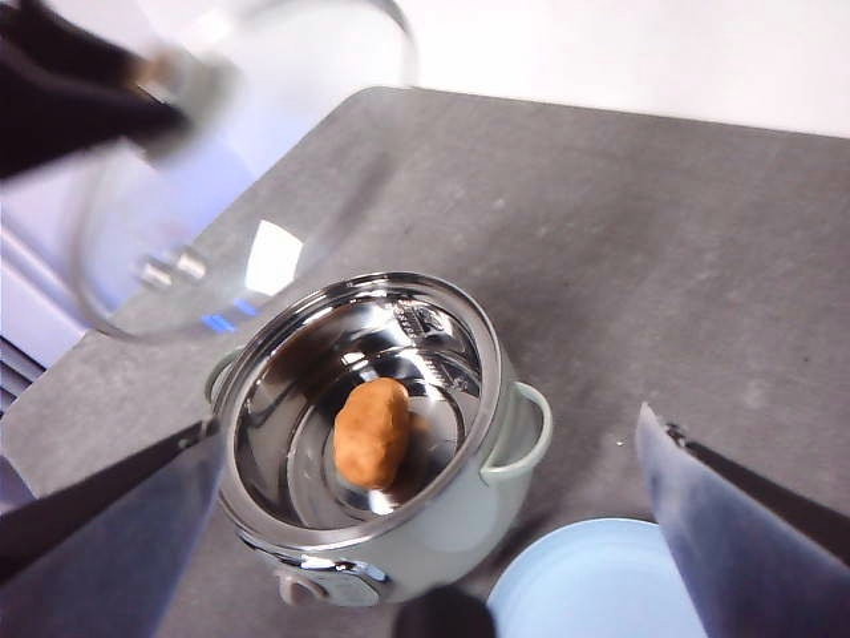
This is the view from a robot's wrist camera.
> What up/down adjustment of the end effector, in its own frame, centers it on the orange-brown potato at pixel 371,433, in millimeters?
down by 177
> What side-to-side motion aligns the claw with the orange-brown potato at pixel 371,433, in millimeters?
left by 48
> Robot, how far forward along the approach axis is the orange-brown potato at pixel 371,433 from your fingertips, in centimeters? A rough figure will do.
28
